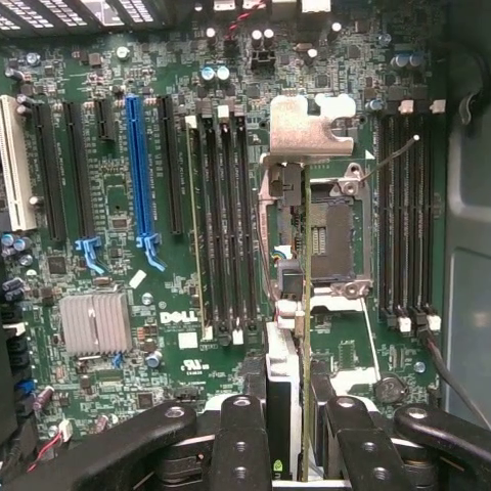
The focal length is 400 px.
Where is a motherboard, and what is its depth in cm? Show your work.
Pixel: (165, 240)
Edge pixels: (3, 232), (443, 196)
Apparent size = √((443 − 3)² + (232 − 196)²) = 441 px
True size ≈ 30.4 cm
Distance from the camera = focal length × true size / apparent size = 400 × 30.4 / 441 = 27.6 cm
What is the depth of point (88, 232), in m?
0.27
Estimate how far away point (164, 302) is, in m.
0.29
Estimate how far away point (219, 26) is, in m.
0.26
